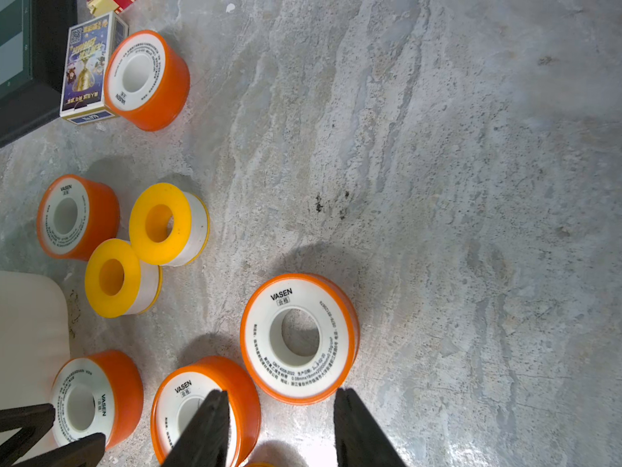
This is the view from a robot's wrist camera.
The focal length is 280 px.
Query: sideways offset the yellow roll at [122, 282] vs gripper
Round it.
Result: Left: 0.13 m.
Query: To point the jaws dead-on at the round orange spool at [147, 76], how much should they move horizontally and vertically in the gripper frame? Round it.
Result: Left: 0.11 m, up: 0.10 m.
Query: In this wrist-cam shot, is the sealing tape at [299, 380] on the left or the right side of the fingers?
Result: Right.
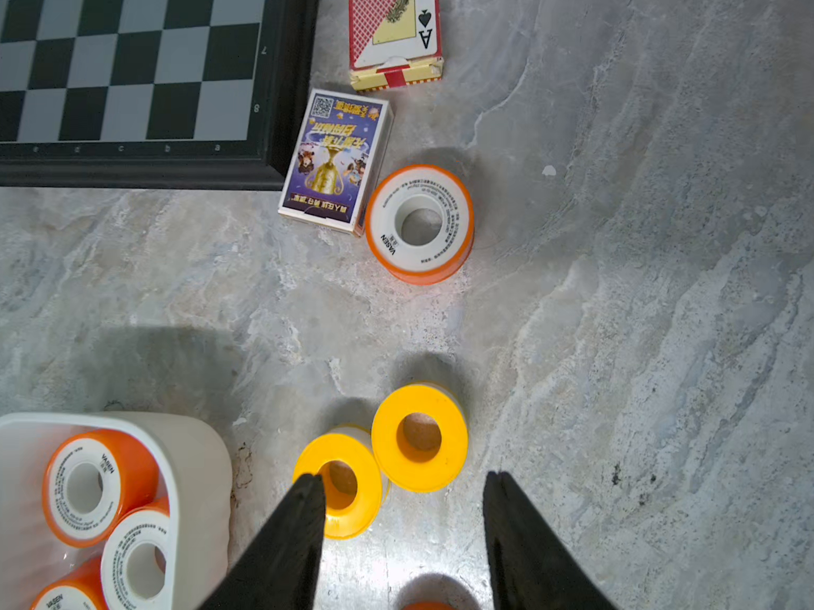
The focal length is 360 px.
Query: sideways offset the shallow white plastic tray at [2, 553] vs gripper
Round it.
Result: Left: 0.26 m.
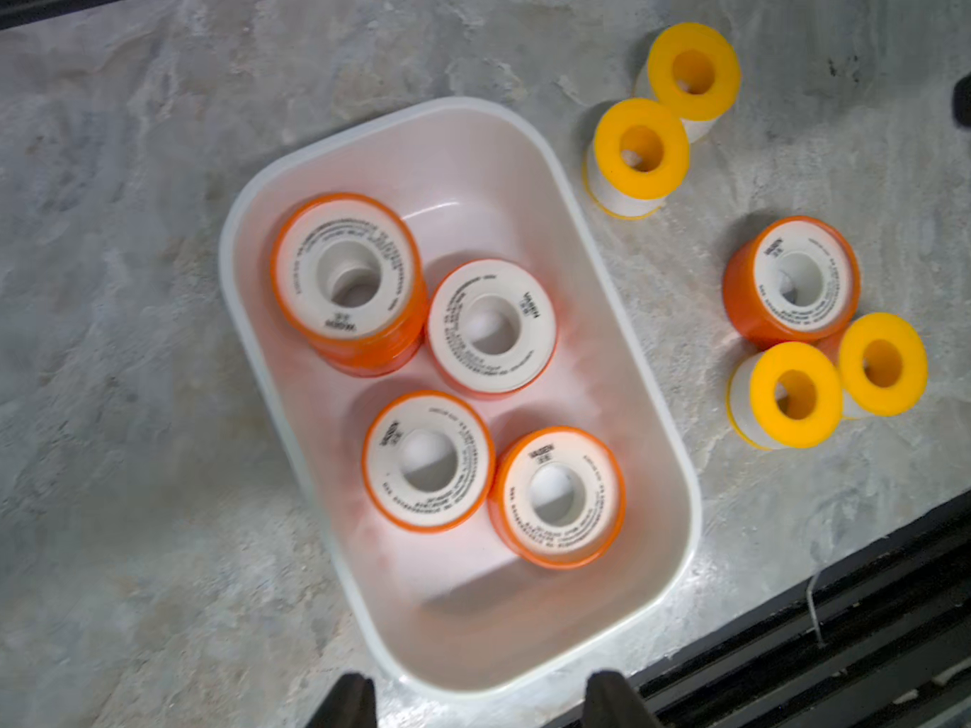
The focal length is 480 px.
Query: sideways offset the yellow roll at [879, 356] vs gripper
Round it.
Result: Right: 0.24 m.
